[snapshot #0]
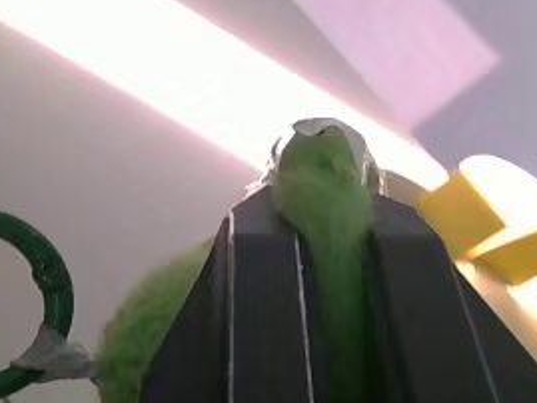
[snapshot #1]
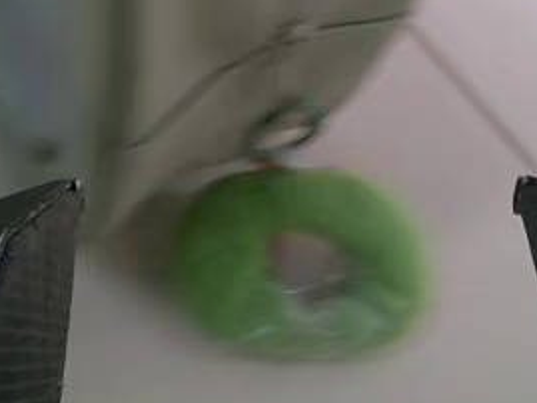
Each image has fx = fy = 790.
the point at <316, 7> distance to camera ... 6 in
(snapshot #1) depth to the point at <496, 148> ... 11 in
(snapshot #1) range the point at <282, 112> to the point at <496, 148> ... 5 in
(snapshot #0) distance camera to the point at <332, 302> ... 3 in
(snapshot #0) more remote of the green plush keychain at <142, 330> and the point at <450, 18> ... the point at <450, 18>
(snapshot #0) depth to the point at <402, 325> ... 3 in
